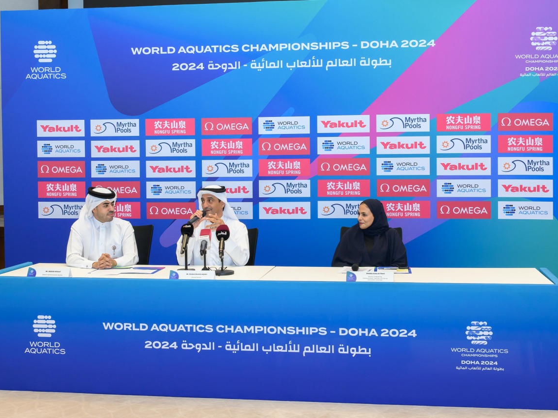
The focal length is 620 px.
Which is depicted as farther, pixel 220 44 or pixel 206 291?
pixel 220 44

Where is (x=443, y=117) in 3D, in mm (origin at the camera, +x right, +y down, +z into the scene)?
(1359, -757, 5084)

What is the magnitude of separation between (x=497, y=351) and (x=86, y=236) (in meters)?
2.90

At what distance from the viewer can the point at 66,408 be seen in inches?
135

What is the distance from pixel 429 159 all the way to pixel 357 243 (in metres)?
1.13

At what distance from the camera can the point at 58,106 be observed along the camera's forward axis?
554 cm

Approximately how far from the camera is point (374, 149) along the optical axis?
5194 mm

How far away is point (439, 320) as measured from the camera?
11.0 ft

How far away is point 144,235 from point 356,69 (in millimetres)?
2224

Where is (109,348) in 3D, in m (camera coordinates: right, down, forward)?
(-0.99, 0.81, 3.60)

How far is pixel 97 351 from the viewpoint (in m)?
3.61

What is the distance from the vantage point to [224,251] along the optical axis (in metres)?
4.36

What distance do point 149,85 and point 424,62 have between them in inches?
92.9

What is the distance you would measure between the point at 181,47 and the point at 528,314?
3.59 metres

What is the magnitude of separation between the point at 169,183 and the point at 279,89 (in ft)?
4.16

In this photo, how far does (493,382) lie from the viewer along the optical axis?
332cm

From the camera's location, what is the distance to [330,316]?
3.44 meters

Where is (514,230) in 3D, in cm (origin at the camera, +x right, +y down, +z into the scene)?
(194, 18, 506)

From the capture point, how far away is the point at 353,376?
344 cm

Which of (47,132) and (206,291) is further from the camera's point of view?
(47,132)

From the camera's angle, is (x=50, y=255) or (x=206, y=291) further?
(x=50, y=255)
